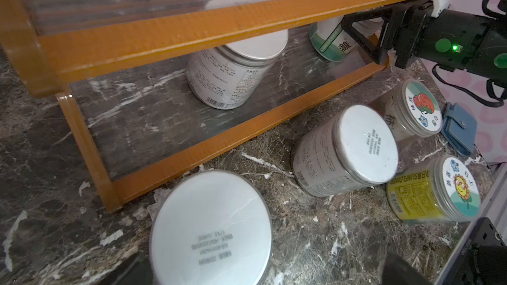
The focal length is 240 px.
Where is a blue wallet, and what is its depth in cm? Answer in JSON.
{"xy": [459, 124], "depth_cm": 52.1}
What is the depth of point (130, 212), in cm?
23.3
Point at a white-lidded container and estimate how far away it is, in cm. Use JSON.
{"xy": [211, 233], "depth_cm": 16.4}
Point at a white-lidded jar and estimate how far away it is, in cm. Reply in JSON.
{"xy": [345, 155], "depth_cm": 24.4}
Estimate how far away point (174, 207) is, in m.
0.162
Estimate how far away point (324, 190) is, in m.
0.300
